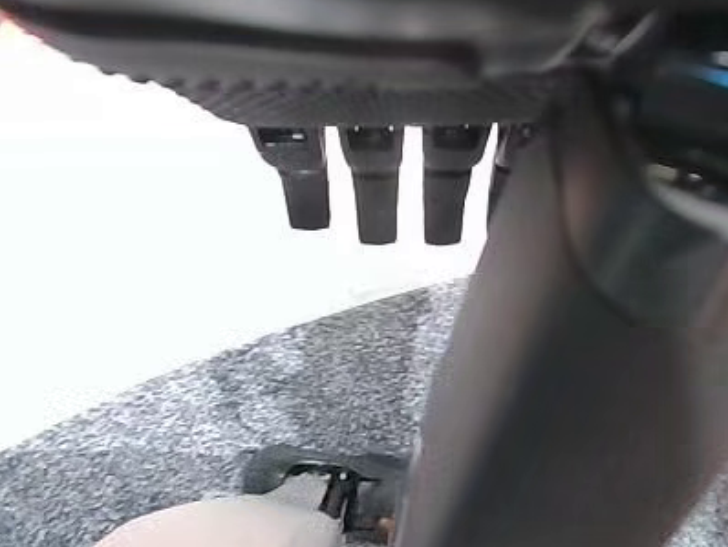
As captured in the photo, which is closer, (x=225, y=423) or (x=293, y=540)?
(x=293, y=540)

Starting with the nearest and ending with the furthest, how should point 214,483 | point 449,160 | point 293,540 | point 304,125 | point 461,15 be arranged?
point 461,15
point 304,125
point 449,160
point 293,540
point 214,483

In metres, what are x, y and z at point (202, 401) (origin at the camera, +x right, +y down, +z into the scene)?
(-0.135, 0.108, 0.484)

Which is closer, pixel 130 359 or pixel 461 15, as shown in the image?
pixel 461 15

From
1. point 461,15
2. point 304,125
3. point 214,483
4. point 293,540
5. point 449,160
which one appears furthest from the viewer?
point 214,483

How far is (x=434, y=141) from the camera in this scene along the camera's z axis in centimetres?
13.7

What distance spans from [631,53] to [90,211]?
1.797ft

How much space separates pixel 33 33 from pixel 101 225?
50.0 cm

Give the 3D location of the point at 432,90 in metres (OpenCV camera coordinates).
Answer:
(0.008, -0.022, 0.066)

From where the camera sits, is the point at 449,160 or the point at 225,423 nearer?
the point at 449,160

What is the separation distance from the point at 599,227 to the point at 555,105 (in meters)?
0.02

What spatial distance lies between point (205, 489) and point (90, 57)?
0.46 meters

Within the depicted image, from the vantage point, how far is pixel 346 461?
0.45 meters

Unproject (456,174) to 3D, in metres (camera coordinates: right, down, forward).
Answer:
(0.026, -0.028, 0.155)

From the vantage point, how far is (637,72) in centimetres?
5.1

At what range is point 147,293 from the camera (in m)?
0.51

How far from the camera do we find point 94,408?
0.48m

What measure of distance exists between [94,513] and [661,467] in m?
0.50

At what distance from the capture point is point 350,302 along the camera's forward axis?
20.00 inches

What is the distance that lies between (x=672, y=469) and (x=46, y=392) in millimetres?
523

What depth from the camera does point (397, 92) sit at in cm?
7.0

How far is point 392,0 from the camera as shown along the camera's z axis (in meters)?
0.05

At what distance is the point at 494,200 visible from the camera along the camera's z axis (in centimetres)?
16.6
